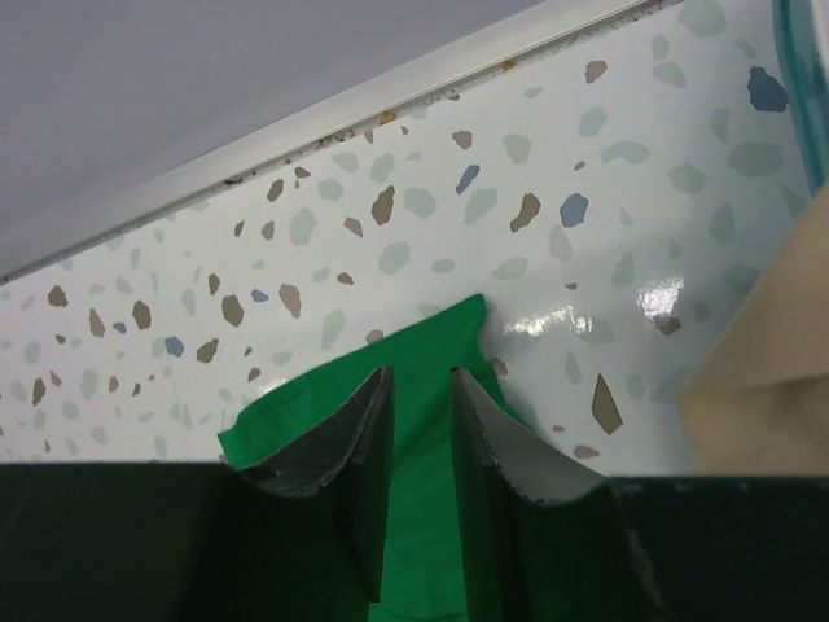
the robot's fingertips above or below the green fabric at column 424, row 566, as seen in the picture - above
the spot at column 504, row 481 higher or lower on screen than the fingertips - lower
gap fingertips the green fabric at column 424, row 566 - 6.2 inches
